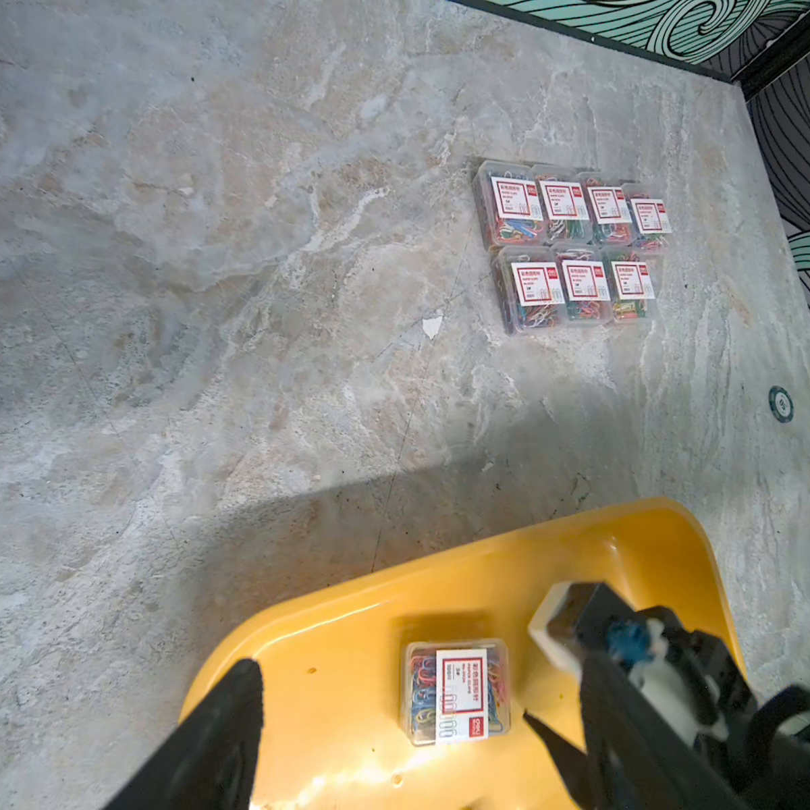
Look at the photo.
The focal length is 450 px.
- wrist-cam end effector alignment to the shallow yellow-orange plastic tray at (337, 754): 4.9 centimeters left, 20.1 centimeters down.
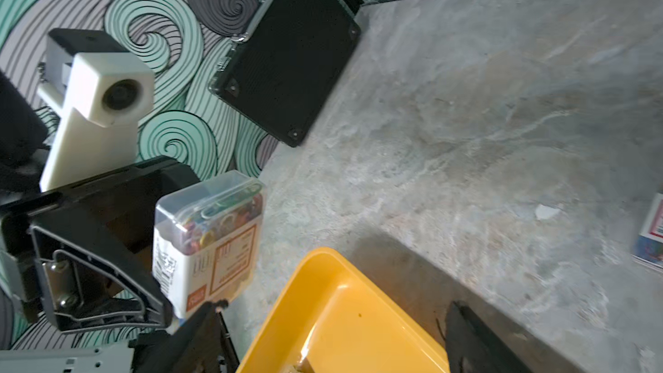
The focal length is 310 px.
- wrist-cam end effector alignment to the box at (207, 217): 5.2 centimeters left, 0.3 centimeters up.
